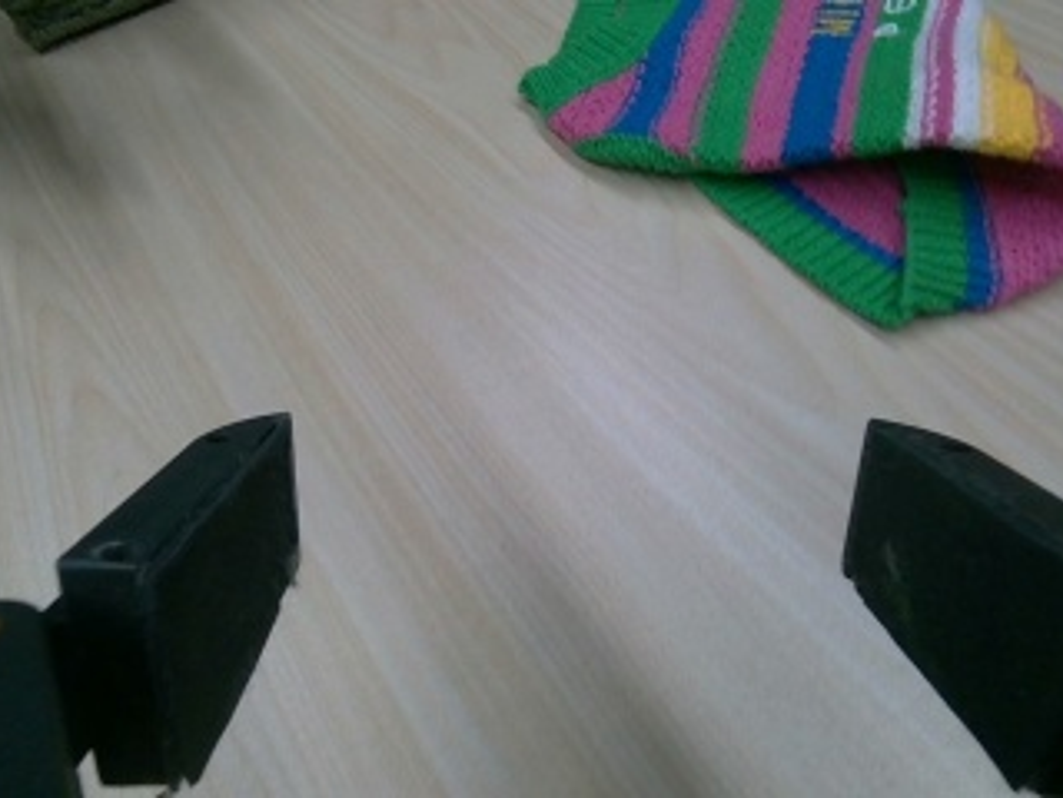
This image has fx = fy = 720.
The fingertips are 7.2 cm off the table.
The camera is 17.1 cm above the table.
